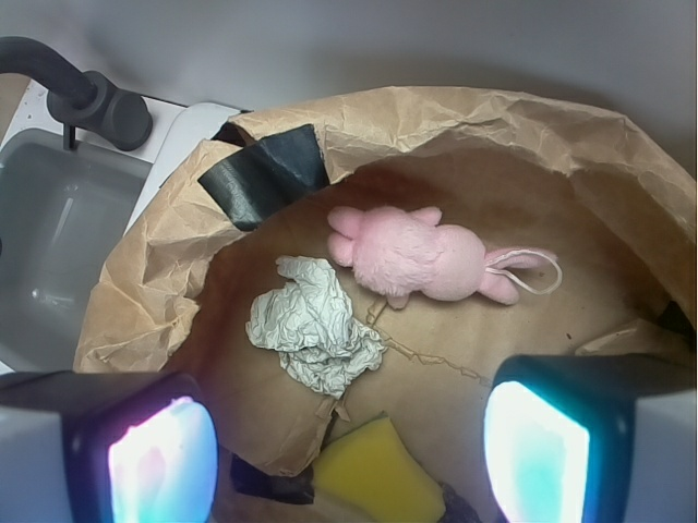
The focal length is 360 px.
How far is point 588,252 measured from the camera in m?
0.186

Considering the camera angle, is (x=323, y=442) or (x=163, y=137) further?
(x=163, y=137)

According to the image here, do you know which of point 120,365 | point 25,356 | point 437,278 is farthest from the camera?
point 25,356

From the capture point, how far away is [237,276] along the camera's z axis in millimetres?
222

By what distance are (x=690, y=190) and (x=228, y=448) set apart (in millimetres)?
244

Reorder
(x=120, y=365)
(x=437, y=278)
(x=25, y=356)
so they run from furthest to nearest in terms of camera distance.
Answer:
(x=25, y=356), (x=437, y=278), (x=120, y=365)

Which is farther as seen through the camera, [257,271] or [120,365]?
[257,271]

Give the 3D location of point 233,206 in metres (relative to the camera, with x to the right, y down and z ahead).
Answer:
(-0.031, -0.019, 0.113)

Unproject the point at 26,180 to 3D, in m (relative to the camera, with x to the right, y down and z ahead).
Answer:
(-0.290, -0.082, 0.318)

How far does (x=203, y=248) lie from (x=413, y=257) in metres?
0.096

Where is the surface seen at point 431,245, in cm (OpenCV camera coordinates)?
(4.8, -1.0, 17.2)

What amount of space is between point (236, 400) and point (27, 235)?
29.6 cm

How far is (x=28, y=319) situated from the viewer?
323 millimetres

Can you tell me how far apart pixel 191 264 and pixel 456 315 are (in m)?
0.146

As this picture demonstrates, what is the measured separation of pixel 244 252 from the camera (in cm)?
22.3

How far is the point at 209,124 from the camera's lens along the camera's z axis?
0.251 meters

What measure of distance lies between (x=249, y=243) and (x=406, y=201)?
99 mm

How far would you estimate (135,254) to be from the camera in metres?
0.116

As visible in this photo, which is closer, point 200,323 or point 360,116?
point 360,116

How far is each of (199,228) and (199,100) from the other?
0.192 m

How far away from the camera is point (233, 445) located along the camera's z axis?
0.669ft

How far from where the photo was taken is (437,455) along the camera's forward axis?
0.192m

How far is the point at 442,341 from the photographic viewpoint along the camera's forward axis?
0.662 ft
